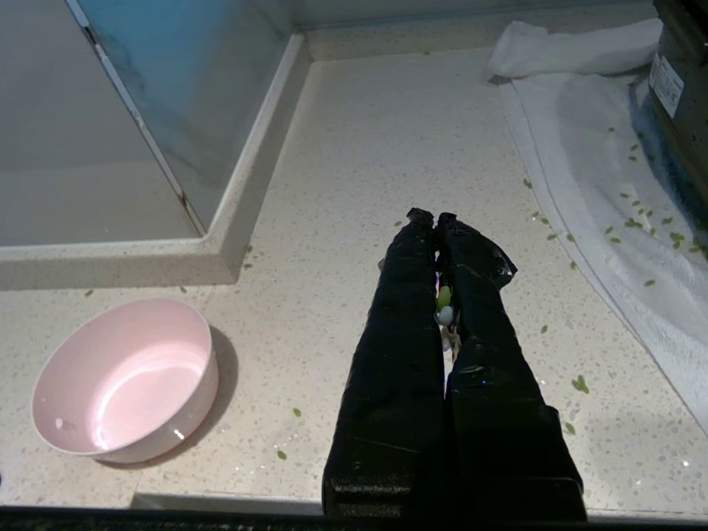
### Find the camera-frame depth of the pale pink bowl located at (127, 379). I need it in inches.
Roughly 14.5 inches from the viewpoint.

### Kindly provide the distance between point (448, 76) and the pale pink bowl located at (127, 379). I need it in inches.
My estimate is 19.6 inches.

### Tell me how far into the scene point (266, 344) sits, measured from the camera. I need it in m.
It's about 0.379 meters away.

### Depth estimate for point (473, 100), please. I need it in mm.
Maybe 562 millimeters.

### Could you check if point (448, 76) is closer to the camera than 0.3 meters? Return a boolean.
False

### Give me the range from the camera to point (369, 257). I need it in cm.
Maybe 42.3 centimeters.

